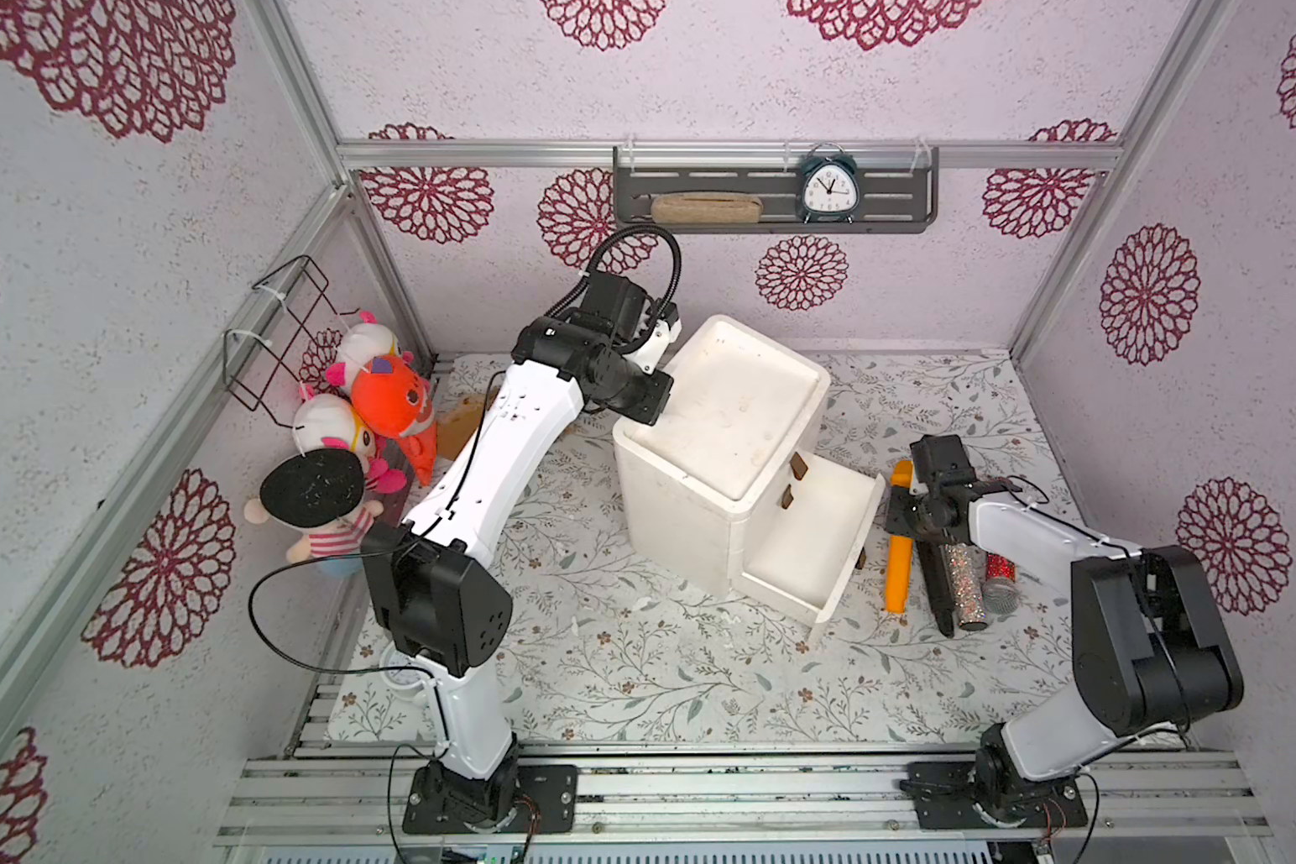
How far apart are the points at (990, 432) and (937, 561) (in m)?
0.317
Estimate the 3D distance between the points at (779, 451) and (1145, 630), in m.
0.412
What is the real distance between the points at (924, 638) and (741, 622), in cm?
25.9
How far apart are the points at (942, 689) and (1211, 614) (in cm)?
43.2
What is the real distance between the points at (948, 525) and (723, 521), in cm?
25.5
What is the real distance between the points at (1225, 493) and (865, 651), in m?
0.504
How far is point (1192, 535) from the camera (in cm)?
85.9
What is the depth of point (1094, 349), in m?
1.072
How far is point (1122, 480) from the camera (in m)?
0.987
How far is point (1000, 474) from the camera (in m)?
1.067
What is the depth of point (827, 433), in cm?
112.4
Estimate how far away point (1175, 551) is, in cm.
49.7
